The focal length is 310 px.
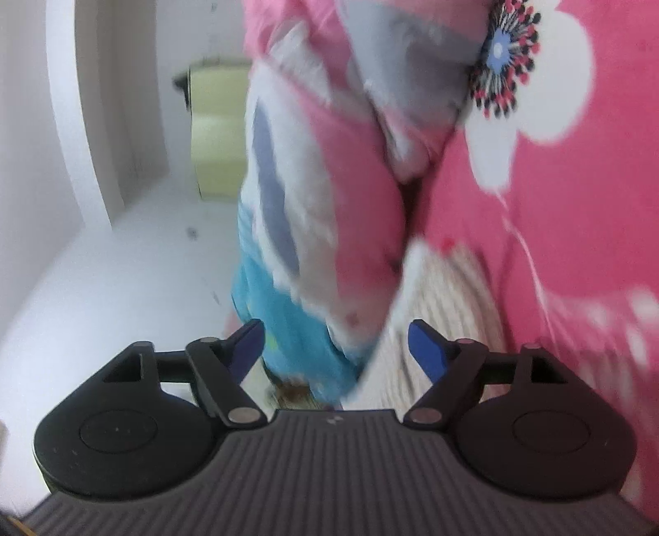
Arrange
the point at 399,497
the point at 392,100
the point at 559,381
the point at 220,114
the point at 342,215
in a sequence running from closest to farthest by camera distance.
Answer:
the point at 399,497 < the point at 559,381 < the point at 392,100 < the point at 342,215 < the point at 220,114

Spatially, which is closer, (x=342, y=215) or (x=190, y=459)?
(x=190, y=459)

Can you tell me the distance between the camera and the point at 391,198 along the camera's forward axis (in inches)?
15.26

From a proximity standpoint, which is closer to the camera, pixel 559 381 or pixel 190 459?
pixel 190 459

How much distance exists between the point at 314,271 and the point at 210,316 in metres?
1.52

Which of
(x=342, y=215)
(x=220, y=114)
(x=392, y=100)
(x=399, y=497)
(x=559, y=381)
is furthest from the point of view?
(x=220, y=114)

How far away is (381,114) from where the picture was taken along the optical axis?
0.32 meters

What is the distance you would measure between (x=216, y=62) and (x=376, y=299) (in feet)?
7.59

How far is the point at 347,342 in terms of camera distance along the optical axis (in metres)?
0.50

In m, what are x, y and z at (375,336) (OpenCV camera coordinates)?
(0.066, 0.112, 0.505)

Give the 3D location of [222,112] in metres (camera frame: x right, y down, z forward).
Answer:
(-0.776, -1.070, 1.802)

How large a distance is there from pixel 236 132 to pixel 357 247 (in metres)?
1.88

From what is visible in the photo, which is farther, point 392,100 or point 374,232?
point 374,232

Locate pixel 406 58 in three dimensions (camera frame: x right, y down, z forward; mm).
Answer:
(68, -205, 243)

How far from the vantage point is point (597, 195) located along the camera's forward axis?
116 mm

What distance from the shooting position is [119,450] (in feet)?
0.13

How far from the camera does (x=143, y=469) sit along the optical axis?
3.8 cm

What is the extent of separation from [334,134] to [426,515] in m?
0.37

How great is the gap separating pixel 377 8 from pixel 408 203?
272 millimetres

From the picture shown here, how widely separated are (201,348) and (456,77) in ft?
1.05

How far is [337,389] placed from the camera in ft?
2.14

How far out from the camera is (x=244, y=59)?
5.949 feet

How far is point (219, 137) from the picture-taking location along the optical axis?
1896 millimetres
